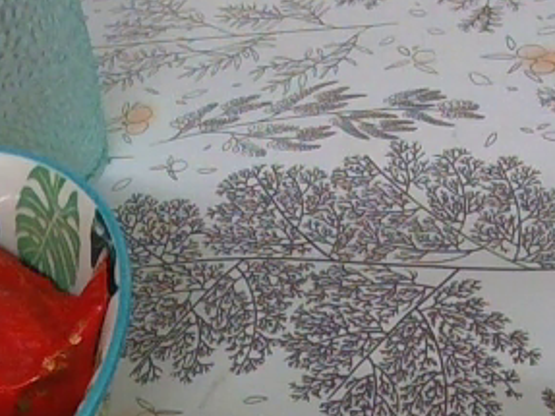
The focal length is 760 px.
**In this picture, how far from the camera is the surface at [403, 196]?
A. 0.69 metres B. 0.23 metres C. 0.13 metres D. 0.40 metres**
B

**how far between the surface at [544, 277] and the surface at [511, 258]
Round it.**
0.01 metres

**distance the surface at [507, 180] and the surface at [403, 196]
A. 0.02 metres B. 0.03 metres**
B

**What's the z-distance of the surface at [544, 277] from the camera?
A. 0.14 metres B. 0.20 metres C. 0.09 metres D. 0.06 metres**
B

